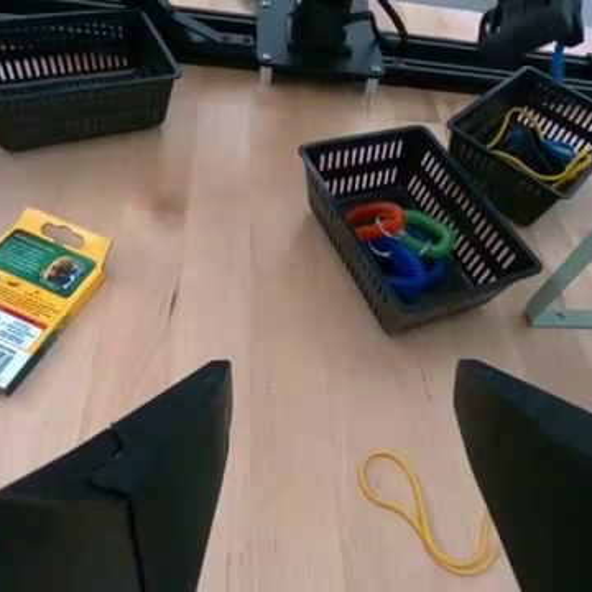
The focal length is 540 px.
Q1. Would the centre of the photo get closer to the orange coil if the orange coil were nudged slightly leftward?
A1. Yes.

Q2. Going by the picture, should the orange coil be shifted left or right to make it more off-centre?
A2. Right.

